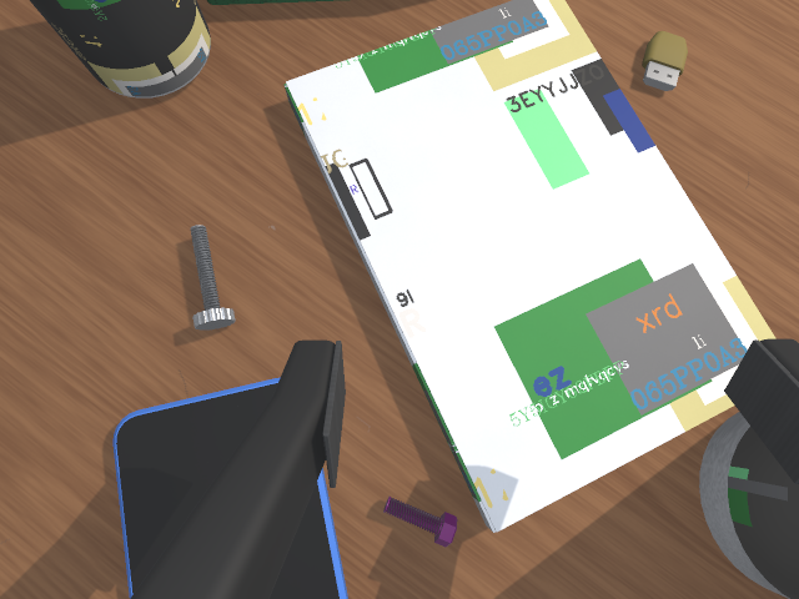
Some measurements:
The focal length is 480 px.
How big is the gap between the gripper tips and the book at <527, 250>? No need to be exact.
8 centimetres
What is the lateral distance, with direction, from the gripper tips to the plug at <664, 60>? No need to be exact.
Right by 9 centimetres
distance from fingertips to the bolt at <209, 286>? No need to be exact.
12 centimetres
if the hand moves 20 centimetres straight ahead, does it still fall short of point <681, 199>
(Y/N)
N
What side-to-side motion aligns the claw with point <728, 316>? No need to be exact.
Right by 9 centimetres
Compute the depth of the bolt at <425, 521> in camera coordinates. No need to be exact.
17 centimetres
